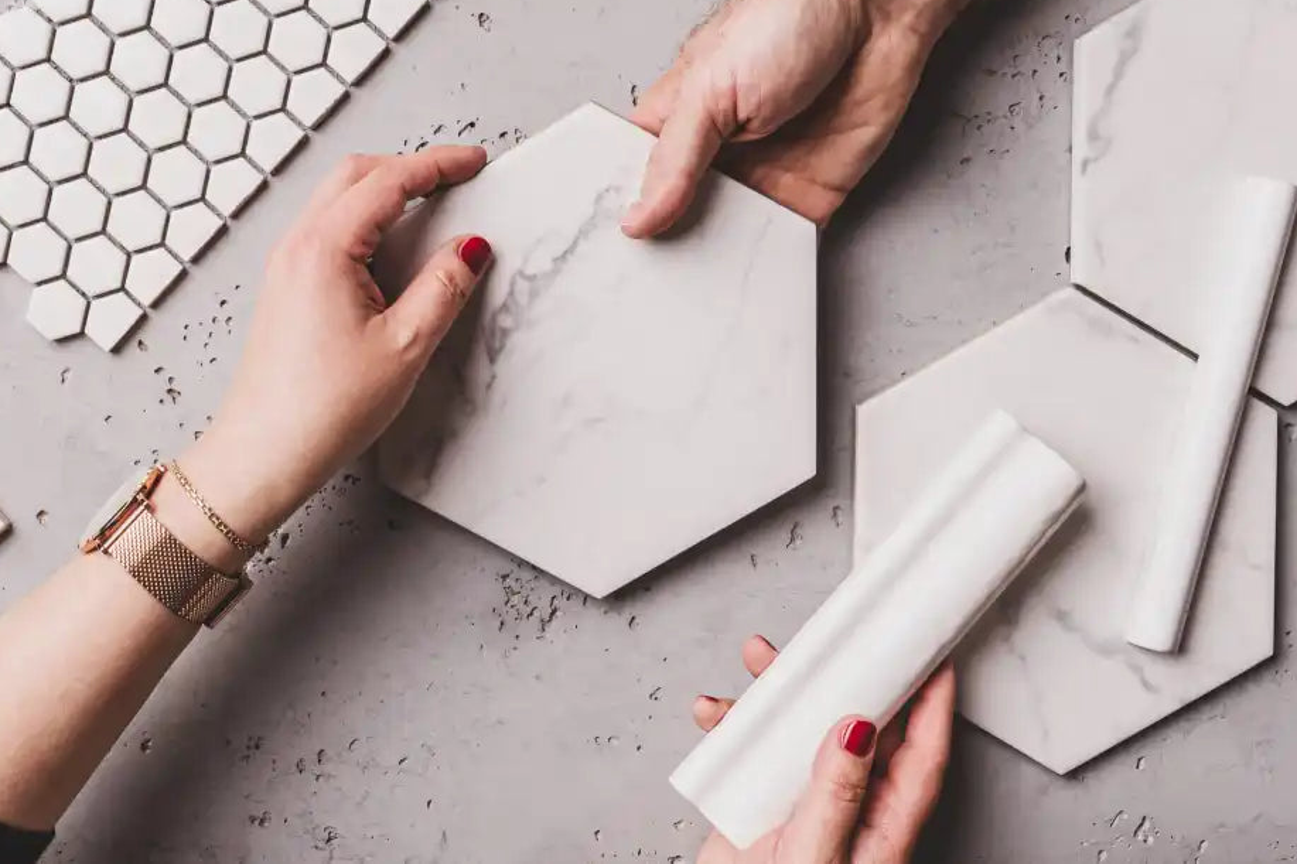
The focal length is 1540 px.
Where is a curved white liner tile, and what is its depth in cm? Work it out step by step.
Position in the image: (1214, 402)
Endpoints: (1150, 648), (1269, 181)
Apparent size = √((1269 - 1150)² + (648 - 181)²) = 482 px
True size ≈ 19.2 cm
Distance from the camera = focal length · true size / apparent size = 1540 · 19.2 / 482 = 61.3 cm
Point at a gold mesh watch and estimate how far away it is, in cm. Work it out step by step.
Position in the image: (161, 557)
Endpoints: (105, 508), (224, 614)
Apparent size = √((224 - 105)² + (614 - 508)²) = 159 px
True size ≈ 5.9 cm
Distance from the camera = focal length · true size / apparent size = 1540 · 5.9 / 159 = 57.1 cm
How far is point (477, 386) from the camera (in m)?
0.621
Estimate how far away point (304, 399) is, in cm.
56.6
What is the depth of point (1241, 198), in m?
0.624
